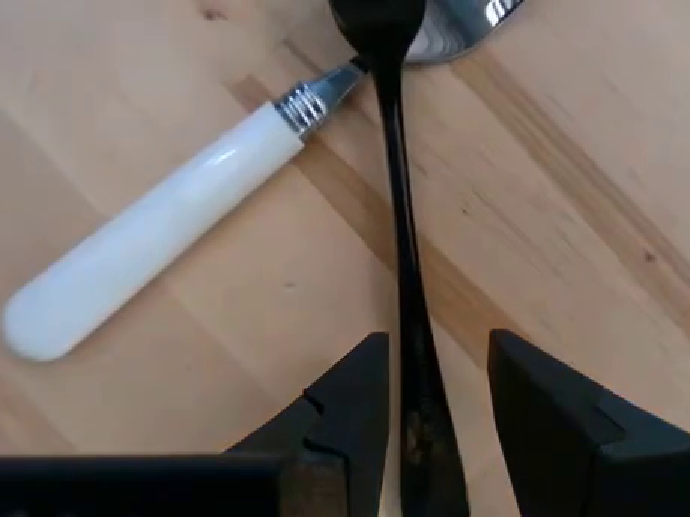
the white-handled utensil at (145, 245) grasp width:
1.6 centimeters
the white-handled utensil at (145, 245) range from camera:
12.0 centimeters
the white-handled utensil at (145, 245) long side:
11.0 centimeters
